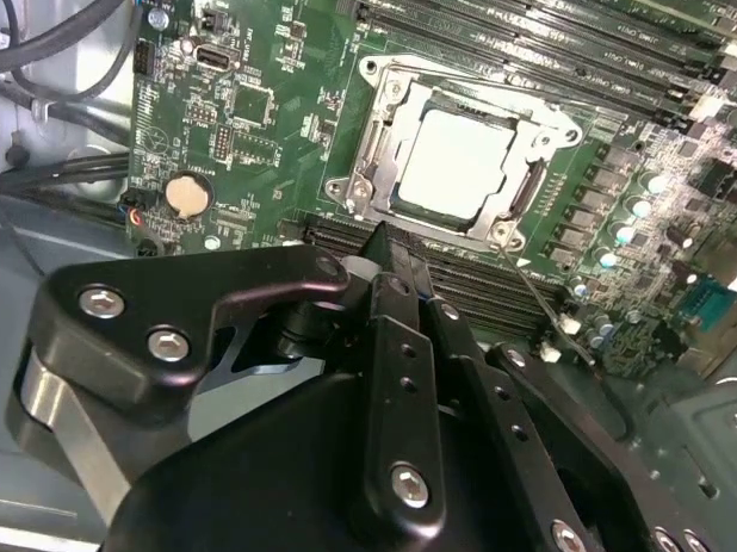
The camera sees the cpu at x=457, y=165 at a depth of 21.3 centimeters.
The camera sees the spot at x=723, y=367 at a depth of 24.0 centimeters.
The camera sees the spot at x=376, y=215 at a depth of 23.1 centimeters.
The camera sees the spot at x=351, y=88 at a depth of 20.5 centimeters.
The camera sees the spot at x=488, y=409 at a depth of 8.9 centimeters.
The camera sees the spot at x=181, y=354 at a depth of 7.1 centimeters.
